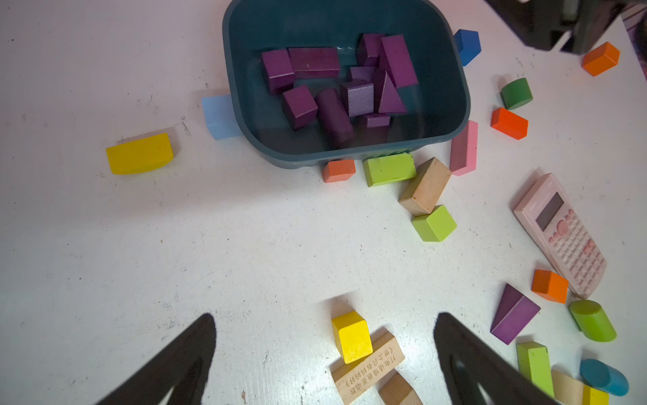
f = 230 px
- Tell me if the purple brick @ <357, 96> is wider than 1.4cm. Answer yes or no.
- yes
- Report the point-to-point distance between the lime block @ <388, 169> and the purple brick @ <357, 96>.
- Around 8.4cm, point to point.
- Please tell me the depth of the lime block @ <388, 169> as seen from the camera.
- Maybe 26.6cm.
